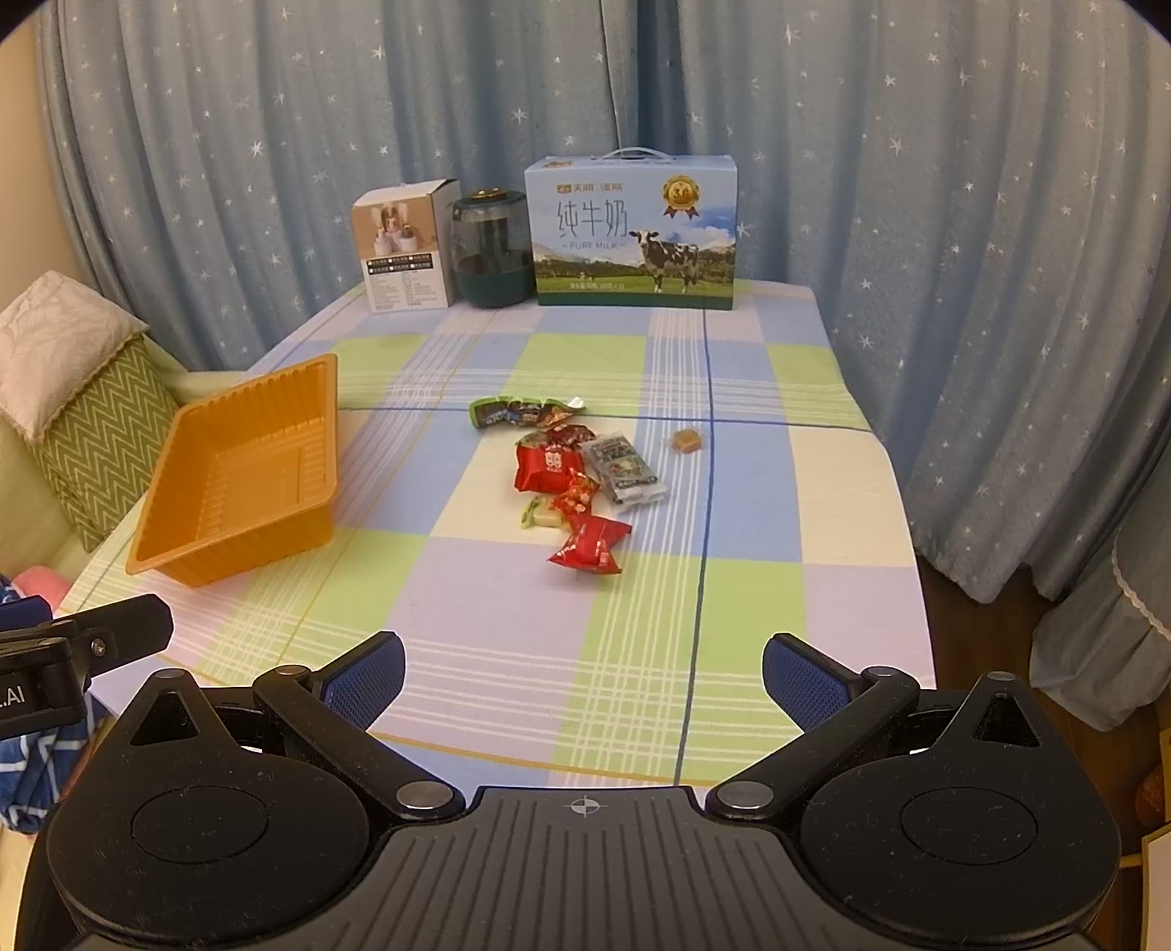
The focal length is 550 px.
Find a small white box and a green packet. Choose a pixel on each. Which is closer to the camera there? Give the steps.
Small white box: pixel (400, 222), depth: about 68.3 cm
Green packet: pixel (489, 410), depth: about 51.6 cm
Compare the depths: 51.6 < 68.3
Answer: green packet
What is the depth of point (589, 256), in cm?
68.7
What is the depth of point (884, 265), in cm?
77.0
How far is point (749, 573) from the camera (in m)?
0.389
